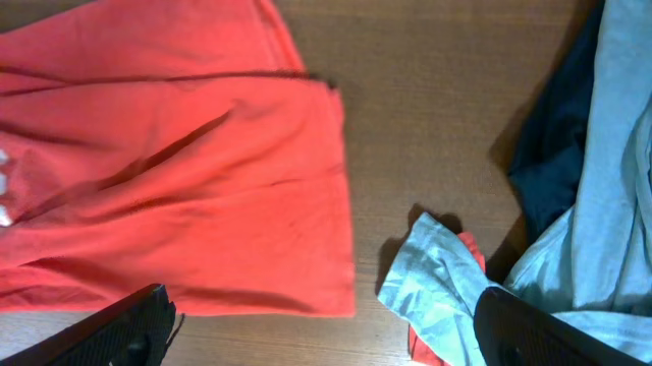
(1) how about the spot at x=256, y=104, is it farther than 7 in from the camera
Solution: yes
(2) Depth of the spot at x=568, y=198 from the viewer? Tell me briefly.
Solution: 11.9 in from the camera.
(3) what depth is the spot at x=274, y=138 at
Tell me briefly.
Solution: Around 13.4 in.
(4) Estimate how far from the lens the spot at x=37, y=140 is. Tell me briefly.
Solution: 13.6 in or so.
